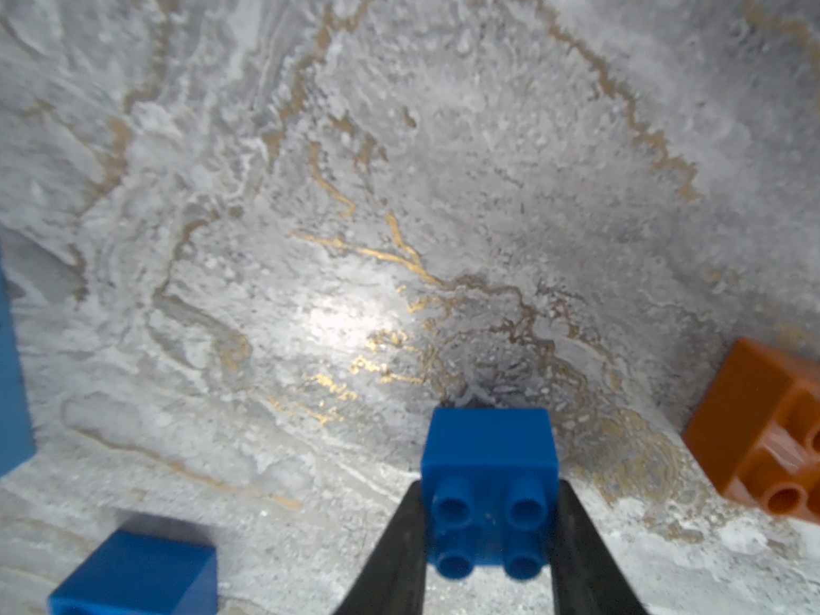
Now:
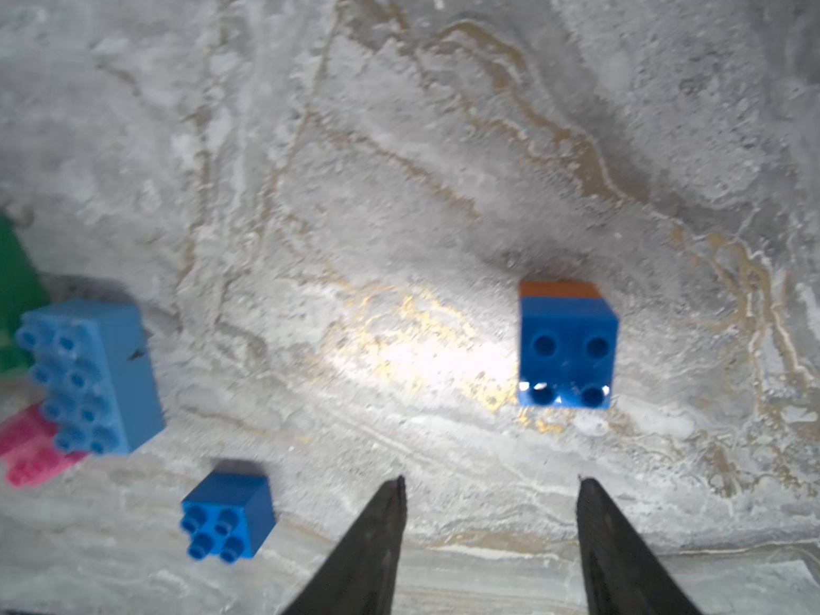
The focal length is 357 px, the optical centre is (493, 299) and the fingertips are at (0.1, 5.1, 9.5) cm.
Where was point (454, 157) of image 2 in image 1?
[689, 78]
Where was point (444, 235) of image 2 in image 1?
[624, 219]
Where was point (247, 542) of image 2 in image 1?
out of view
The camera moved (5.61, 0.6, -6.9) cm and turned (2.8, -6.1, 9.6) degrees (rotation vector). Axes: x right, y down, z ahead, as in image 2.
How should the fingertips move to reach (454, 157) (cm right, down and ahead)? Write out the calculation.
In image 1: (689, 78)
Lens distortion: small
With the camera's turn undone = (689, 78) rotated by (-2.8, 6.1, -9.6) degrees = (694, 56)
Disparity in x = 694 − 454 = 240 px
Pixels from centre = 694 − 493 = 201 px
Depth = (focal length × move right − pixels from centre × move ahead) / disparity = (357 × 5.61 − 201 × (-6.9)) / 240 = (2002.77 − (-1386.9)) / 240 = 3389.67 / 240 = 14.1 cm
Right of the camera ≈ -1.6 cm
Down from the camera ≈ -5.2 cm
Offset = (right, down, depth) − fingertips = (-1.6, -5.2, 14.1) − (0.1, 5.1, 9.5) = (-1.7, -10.3, 4.6) cm
Is that point where the fingertips would close? no
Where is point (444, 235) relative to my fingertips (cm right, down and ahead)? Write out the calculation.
In image 1: (624, 219)
Lens distortion: small
With the camera's turn undone = (624, 219) rotated by (-2.8, 6.1, -9.6) degrees = (653, 209)
Disparity in x = 653 − 444 = 209 px
Pixels from centre = 653 − 493 = 160 px
Depth = (focal length × move right − pixels from centre × move ahead) / disparity = (357 × 5.61 − 160 × (-6.9)) / 209 = (2002.77 − (-1104)) / 209 = 3106.77 / 209 = 14.9 cm
Right of the camera ≈ -2.0 cm
Down from the camera ≈ -2.4 cm
Offset = (right, down, depth) − fingertips = (-2.0, -2.4, 14.9) − (0.1, 5.1, 9.5) = (-2.1, -7.5, 5.4) cm
Is that point where the fingertips would close? no
